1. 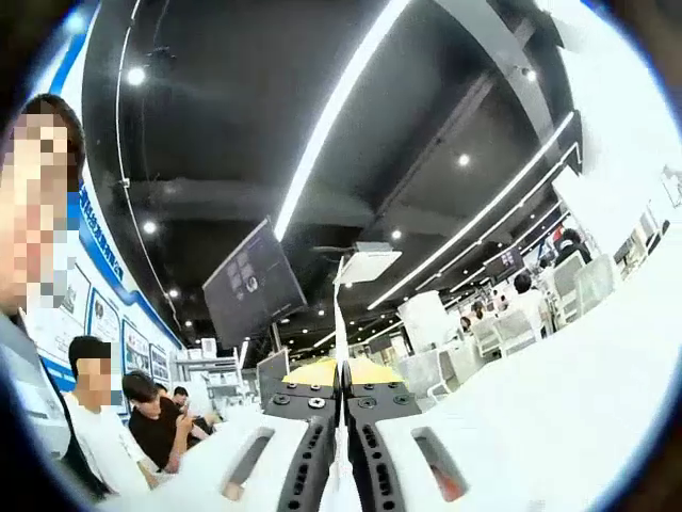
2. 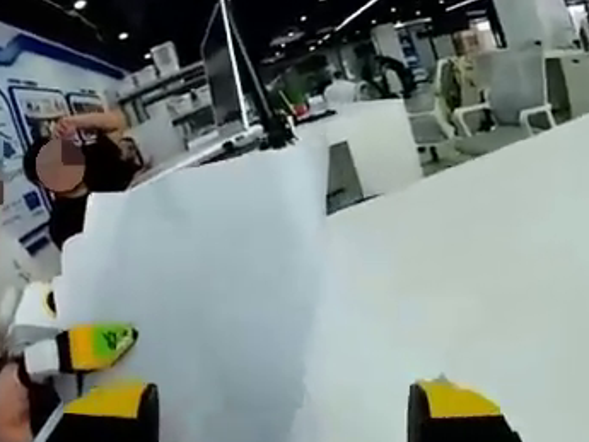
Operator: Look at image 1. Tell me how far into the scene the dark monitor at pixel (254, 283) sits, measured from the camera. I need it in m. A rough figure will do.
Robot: 0.8 m
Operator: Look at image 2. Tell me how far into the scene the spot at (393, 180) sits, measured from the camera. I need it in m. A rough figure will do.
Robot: 2.0 m
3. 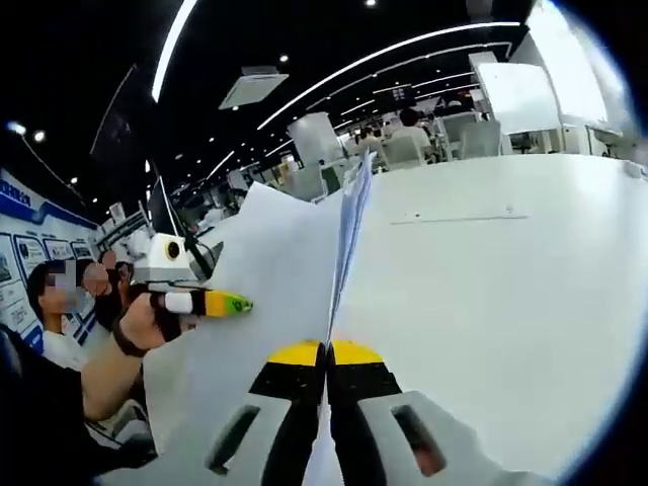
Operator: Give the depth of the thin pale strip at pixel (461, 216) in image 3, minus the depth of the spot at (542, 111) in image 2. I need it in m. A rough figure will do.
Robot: -1.2 m
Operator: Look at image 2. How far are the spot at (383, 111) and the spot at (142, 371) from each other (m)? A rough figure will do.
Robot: 1.9 m
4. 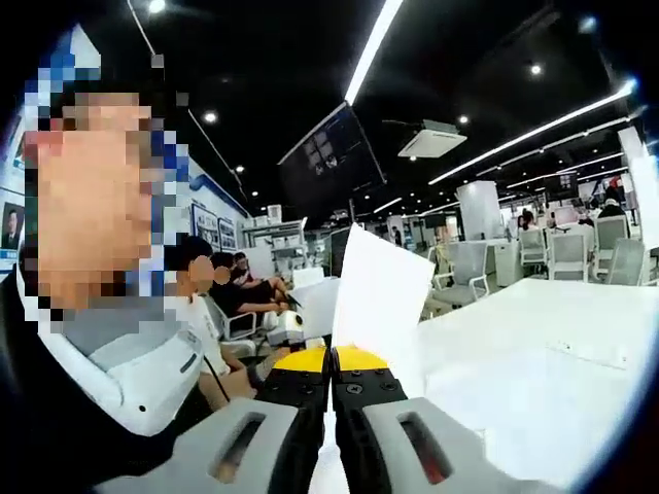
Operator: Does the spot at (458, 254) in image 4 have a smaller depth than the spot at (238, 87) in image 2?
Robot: No
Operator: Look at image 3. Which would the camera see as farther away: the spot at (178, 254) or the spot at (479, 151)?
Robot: The spot at (479, 151)
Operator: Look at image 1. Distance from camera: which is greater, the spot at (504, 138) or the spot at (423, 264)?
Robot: The spot at (423, 264)
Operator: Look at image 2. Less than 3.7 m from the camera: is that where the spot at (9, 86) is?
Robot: Yes
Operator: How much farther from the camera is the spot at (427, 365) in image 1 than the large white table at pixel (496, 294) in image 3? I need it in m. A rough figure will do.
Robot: 2.0 m
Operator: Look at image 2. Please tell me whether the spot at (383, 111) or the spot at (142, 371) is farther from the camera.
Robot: The spot at (383, 111)
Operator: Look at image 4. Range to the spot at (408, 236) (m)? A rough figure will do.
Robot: 5.5 m
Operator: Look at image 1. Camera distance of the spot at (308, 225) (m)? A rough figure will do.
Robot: 3.0 m
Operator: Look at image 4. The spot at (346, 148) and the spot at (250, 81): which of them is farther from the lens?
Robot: The spot at (250, 81)
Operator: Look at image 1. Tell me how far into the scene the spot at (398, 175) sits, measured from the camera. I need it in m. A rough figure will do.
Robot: 2.8 m
